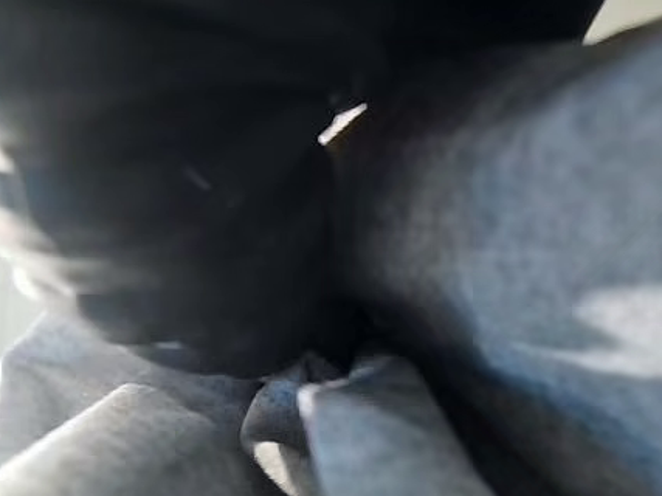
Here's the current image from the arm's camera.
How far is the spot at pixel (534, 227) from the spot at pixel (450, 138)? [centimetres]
Estimated: 1.8 centimetres.
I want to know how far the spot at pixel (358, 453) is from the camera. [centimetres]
6.8 centimetres, roughly.
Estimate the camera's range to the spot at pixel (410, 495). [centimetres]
The camera is 6.1 centimetres from the spot at pixel (410, 495).
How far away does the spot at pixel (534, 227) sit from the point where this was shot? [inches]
The camera is 2.5 inches from the spot at pixel (534, 227).
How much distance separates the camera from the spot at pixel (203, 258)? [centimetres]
6.6 centimetres, roughly.
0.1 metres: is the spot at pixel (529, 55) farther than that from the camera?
No.
